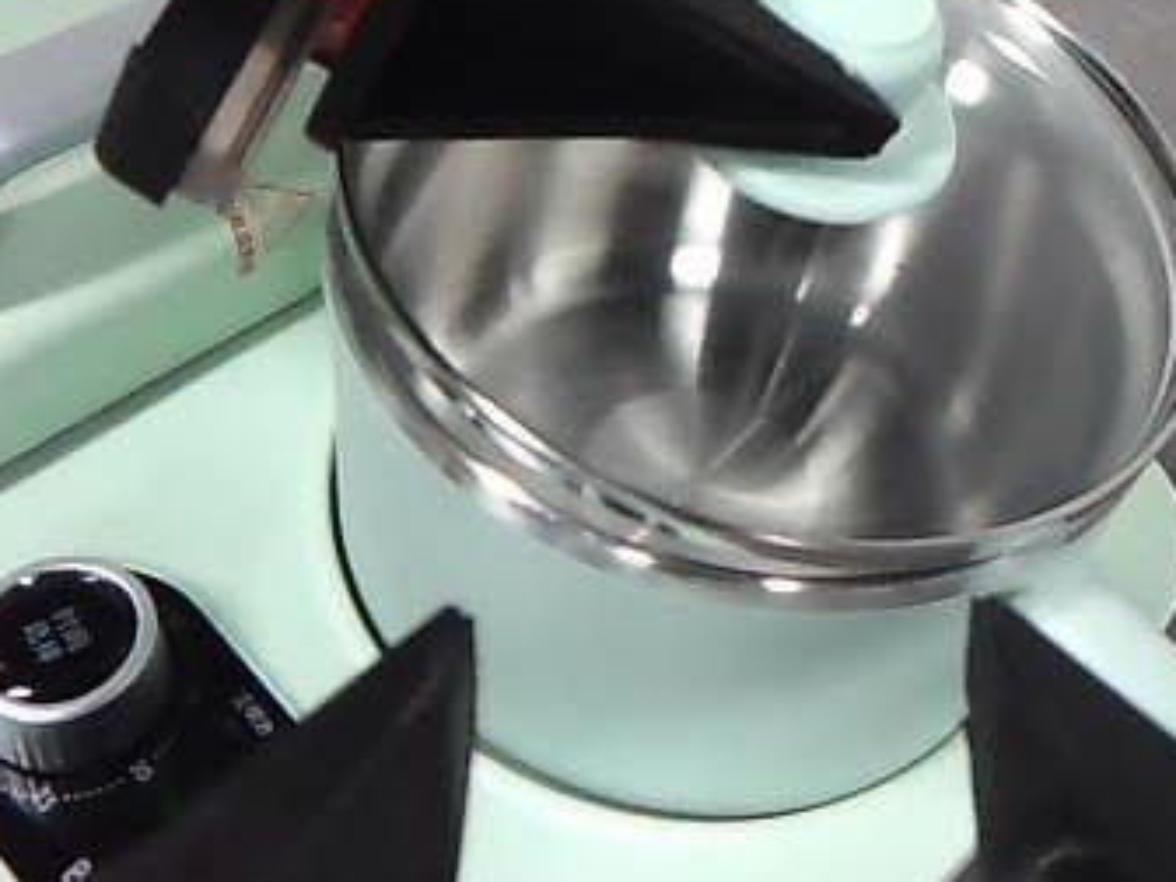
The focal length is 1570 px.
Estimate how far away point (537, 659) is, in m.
0.27
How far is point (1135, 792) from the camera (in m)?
0.09
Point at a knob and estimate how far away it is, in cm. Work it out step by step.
Position in the image: (64, 652)
Opposite edges: (35, 567), (96, 765)
Apparent size = sqrt((96 - 35)**2 + (765 - 567)**2) = 207 px
Actual size ~ 3.7 cm
Distance = focal length * actual size / apparent size = 1570 * 3.7 / 207 = 28.1 cm
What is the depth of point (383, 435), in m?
0.26
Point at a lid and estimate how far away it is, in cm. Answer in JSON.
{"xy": [708, 386], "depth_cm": 32.5}
